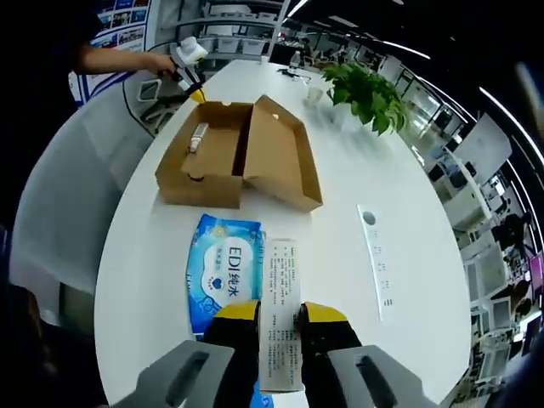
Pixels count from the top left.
Is the wipes pack at column 225, row 271 less than 0.57 metres from the camera? Format: JSON
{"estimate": true}
From the camera, how far is the point at column 270, row 123 (m)? Format: JSON
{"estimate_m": 0.419}
depth from camera for the box at column 234, row 153
Report lengths in m. Format: JSON
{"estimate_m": 0.413}
What distance is the point at column 376, row 312 from the camera at (m)? Format: JSON
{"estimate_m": 0.296}
Find out if the point at column 404, row 180 is farther than 1 metre from the camera
Format: JSON
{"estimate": false}
